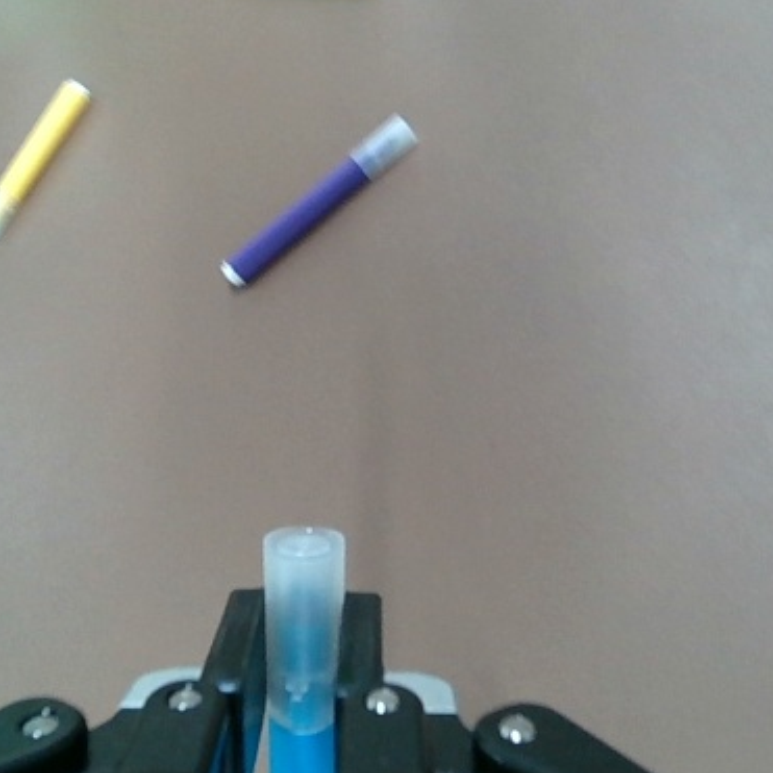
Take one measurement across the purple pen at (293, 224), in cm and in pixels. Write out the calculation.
True size ≈ 13.2 cm
Edge pixels: (228, 281), (407, 127)
Apparent size = √((407 - 228)² + (281 - 127)²) = 236 px
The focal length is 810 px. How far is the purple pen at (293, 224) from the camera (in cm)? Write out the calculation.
Depth = focal length × true size / apparent size = 810 × 13.2 / 236 = 45.3 cm
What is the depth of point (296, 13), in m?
0.534
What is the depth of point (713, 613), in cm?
30.3
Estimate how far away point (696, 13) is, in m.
0.409
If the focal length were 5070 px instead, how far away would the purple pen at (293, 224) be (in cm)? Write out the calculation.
Depth = focal length × true size / apparent size = 5070 × 13.2 / 236 = 283.6 cm
